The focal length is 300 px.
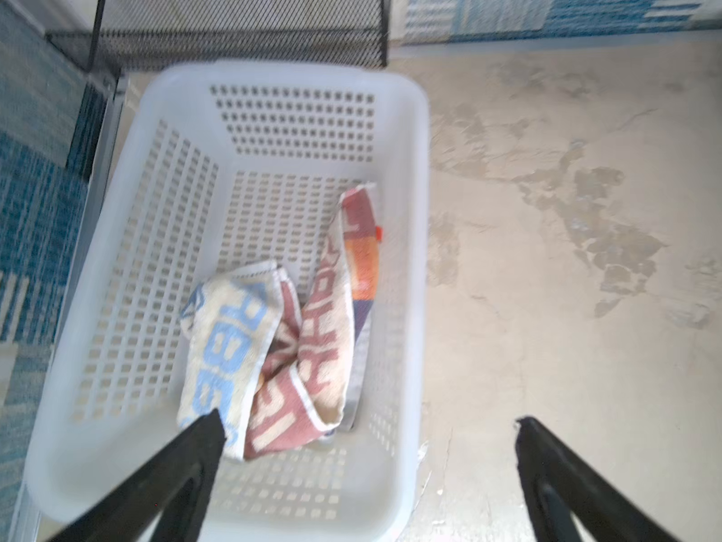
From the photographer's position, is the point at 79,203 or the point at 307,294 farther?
the point at 79,203

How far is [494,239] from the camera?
343 mm

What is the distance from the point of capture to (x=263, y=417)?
249 mm

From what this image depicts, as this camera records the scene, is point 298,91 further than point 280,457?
Yes

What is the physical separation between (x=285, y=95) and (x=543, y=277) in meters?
0.32

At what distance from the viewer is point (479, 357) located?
0.31 m

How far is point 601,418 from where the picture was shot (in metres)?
0.30

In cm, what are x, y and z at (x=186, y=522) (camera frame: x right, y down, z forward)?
(-4.6, 6.2, 8.3)

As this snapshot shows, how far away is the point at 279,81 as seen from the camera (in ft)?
0.92

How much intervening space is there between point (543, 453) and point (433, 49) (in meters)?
0.48

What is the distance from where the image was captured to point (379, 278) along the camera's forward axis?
295mm

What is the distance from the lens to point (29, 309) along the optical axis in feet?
1.18

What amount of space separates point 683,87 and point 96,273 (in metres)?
0.68

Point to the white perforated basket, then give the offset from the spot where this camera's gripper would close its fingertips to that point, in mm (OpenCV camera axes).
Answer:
(419, 155), offset (49, -140, 158)

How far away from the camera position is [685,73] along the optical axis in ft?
1.26

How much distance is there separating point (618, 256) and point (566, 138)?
14.8cm

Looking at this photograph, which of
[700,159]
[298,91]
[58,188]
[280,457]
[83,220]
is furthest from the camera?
[83,220]

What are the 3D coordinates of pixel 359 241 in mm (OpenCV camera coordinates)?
(-2, -28, 309)
